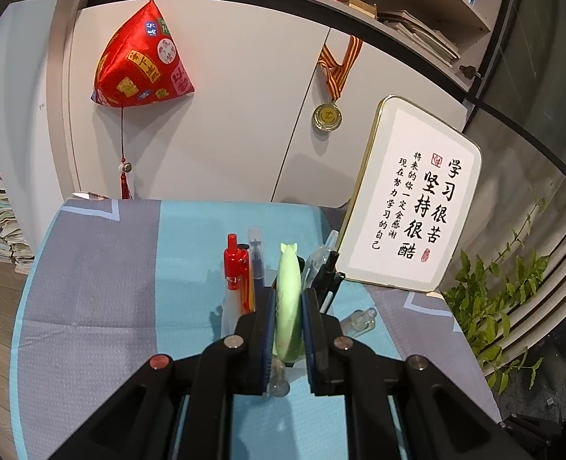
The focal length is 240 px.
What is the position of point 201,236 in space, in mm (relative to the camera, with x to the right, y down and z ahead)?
(-101, 8, 289)

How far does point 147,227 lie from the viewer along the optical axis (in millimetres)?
274

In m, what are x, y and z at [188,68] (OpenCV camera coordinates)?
(-0.178, -0.300, 0.355)

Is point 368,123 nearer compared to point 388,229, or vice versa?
point 388,229

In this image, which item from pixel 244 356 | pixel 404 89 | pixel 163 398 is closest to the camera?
pixel 163 398

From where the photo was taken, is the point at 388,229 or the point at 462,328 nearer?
the point at 388,229

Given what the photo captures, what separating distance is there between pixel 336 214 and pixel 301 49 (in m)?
0.33

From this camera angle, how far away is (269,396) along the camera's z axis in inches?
6.91

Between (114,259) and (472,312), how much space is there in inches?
30.24

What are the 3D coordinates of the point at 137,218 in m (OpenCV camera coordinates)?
(-0.192, -0.016, 0.279)

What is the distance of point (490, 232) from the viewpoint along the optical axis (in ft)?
1.90

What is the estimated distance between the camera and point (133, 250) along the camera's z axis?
0.24 m

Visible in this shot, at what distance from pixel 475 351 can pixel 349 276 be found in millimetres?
644

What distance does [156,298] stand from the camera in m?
0.21

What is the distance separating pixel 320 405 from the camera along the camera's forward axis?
17.8 centimetres

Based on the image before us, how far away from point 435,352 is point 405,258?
0.455ft

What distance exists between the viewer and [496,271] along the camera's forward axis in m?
0.42

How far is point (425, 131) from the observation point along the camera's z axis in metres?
0.25

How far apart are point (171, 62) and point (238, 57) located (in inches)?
5.32

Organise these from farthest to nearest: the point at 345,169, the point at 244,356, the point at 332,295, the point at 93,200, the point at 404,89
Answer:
the point at 345,169
the point at 404,89
the point at 93,200
the point at 332,295
the point at 244,356

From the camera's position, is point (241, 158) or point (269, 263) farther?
point (241, 158)

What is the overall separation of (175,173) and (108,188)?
18.5 centimetres

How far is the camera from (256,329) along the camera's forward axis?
3.38 inches
